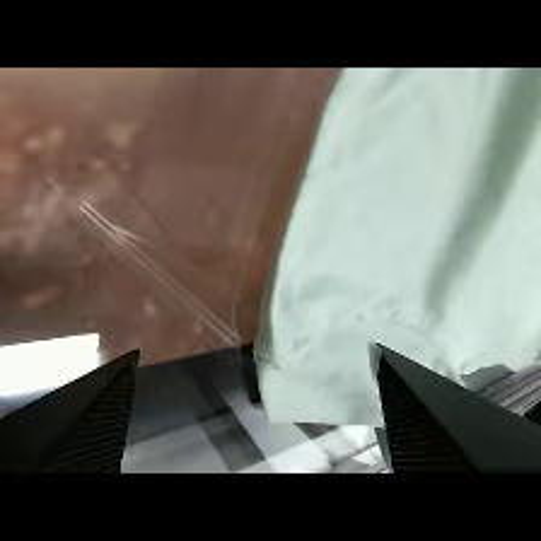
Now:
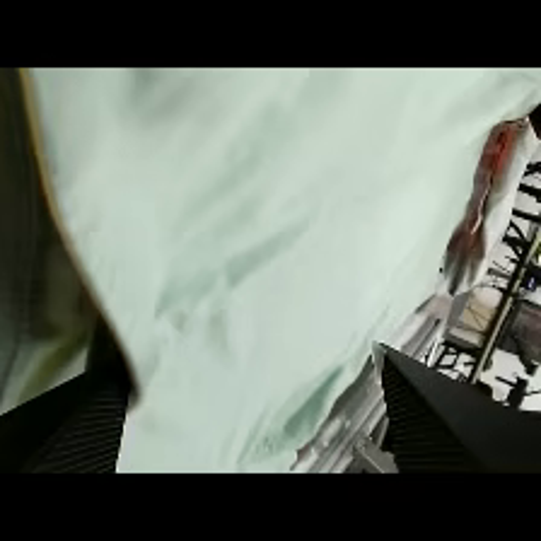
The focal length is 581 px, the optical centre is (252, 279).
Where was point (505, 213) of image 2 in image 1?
out of view
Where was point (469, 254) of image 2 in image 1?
out of view
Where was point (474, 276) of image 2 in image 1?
out of view
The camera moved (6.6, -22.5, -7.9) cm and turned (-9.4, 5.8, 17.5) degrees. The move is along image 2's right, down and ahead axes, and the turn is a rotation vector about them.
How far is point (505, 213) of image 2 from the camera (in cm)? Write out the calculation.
Match in image 1: out of view, so can't triangulate
Depth by eye ≈ 94.5 cm
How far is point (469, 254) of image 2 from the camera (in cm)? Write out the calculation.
Match in image 1: out of view, so can't triangulate
Depth by eye ≈ 95.0 cm
